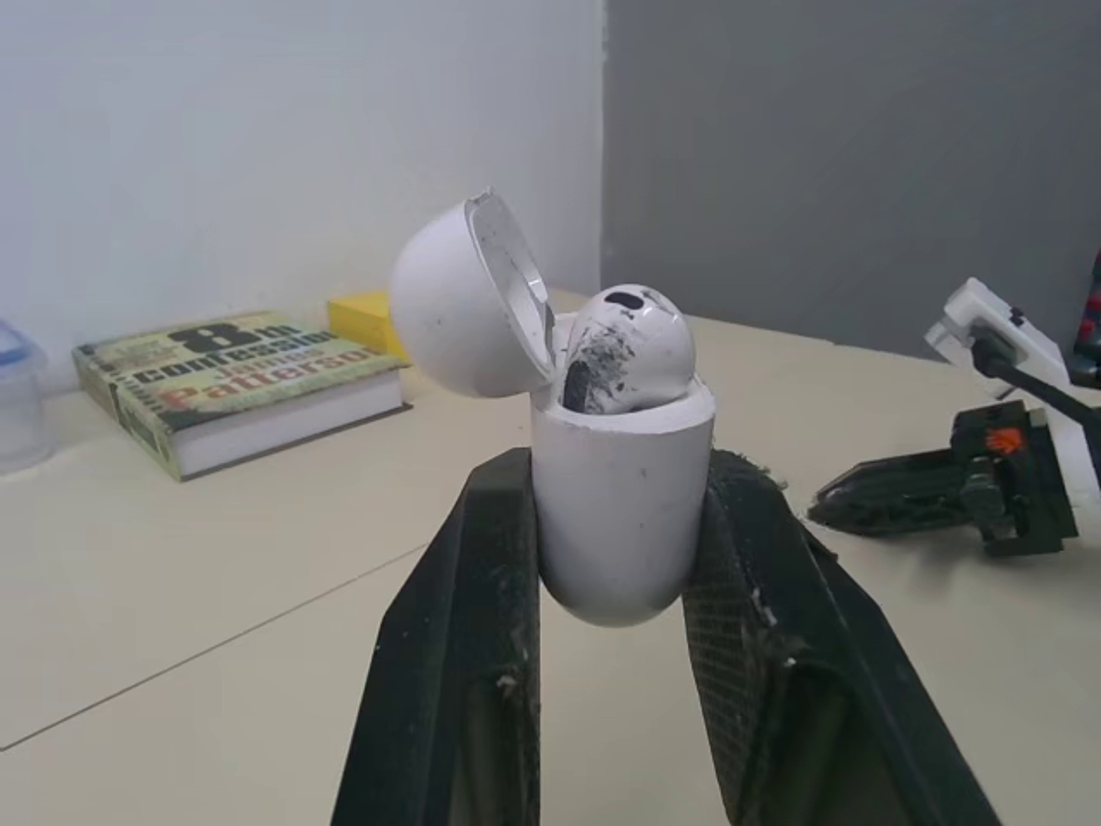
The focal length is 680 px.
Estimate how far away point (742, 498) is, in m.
0.074
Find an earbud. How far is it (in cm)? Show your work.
Position in the image: (632, 348)
Endpoints: (568, 350), (694, 350)
Apparent size = 694 - 568 = 126 px
Actual size ≈ 1.4 cm
Depth = focal length × actual size / apparent size = 680 × 1.4 / 126 = 7.6 cm
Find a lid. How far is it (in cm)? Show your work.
Position in the image: (472, 317)
Endpoints: (434, 222), (508, 394)
Apparent size = √((508 - 434)² + (394 - 222)²) = 187 px
Actual size ≈ 1.9 cm
Depth = focal length × actual size / apparent size = 680 × 1.9 / 187 = 6.9 cm
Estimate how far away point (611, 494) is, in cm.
7.0
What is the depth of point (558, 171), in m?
0.854
